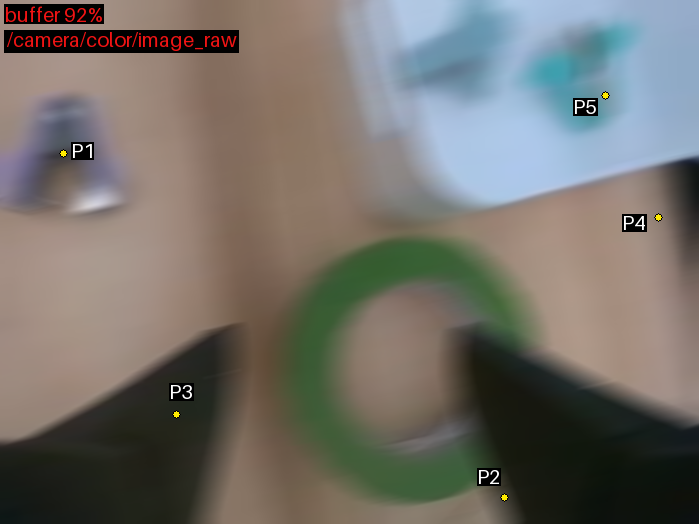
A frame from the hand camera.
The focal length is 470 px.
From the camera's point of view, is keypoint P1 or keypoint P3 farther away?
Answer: Keypoint P1 is further.
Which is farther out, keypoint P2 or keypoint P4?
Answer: Keypoint P4.
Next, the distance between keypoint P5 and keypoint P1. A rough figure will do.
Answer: Around 0.28 metres, point to point.
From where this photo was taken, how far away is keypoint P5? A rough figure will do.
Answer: Depth: 0.28 metres.
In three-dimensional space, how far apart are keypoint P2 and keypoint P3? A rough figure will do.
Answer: Just about 0.06 metres.
